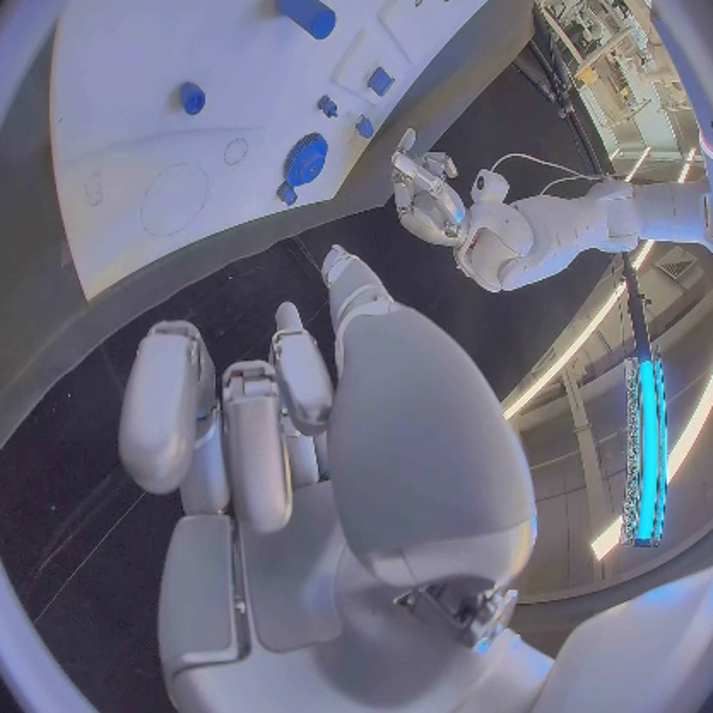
The depth at the knob at column 306, row 159 is twenty-three centimetres.
Of the point at column 293, row 182 and the point at column 457, row 306, the one farther from the camera is the point at column 457, row 306.
The point at column 161, row 221 lies at roughly fourteen centimetres from the camera.
From where the picture was taken, the point at column 289, row 187 is about twenty-five centimetres away.
